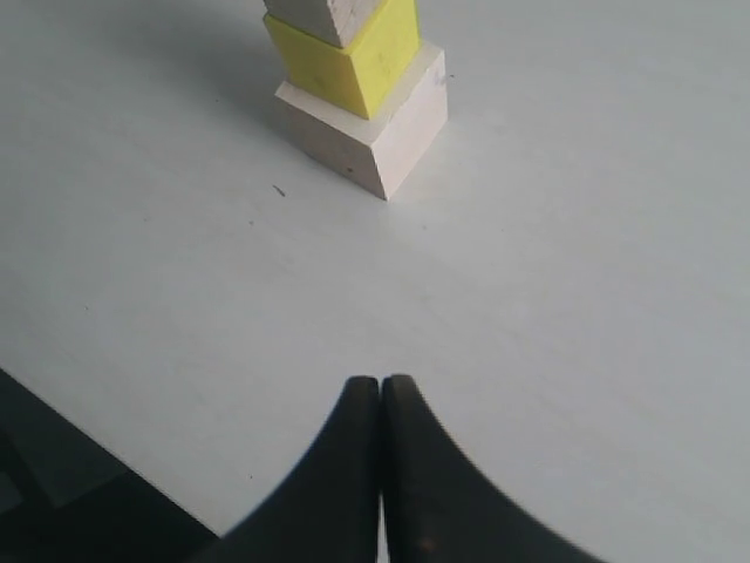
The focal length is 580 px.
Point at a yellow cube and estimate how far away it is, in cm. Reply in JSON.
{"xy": [353, 76], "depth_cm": 31.6}
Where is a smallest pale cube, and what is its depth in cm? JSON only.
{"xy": [376, 151], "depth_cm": 35.9}
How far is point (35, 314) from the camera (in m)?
0.44
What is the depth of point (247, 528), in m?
0.07
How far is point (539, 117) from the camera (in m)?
0.42
